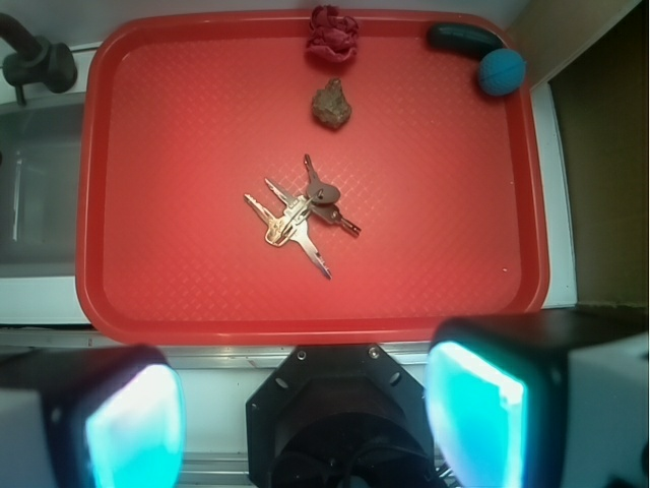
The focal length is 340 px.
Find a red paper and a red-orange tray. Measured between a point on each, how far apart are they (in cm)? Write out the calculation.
Red paper: at (333, 33), depth ≈ 28.3 cm
Red-orange tray: at (183, 244), depth ≈ 29.7 cm
Offset across the image ≈ 22.7 cm
Depth offset = 29.7 − 28.3 = 1.4 cm
Total distance = √(offset across the image² + depth offset²) = √(22.7² + 1.4²) = 22.7 cm
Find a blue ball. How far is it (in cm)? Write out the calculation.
Pixel: (503, 71)
Edge pixels: (478, 72), (525, 72)
Apparent size = 525 − 478 = 47 px
Real size ≈ 4.0 cm
Distance from the camera = focal length × real size ÷ apparent size = 340 × 4.0 ÷ 47 = 28.9 cm
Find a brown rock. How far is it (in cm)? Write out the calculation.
Pixel: (331, 104)
Edge pixels: (323, 89), (339, 128)
Apparent size = √((339 − 323)² + (128 − 89)²) = 42 px
Real size ≈ 3.6 cm
Distance from the camera = focal length × real size ÷ apparent size = 340 × 3.6 ÷ 42 = 29.1 cm
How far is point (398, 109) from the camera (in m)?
0.312
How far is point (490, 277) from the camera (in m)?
0.299
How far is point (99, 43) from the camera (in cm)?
31.6
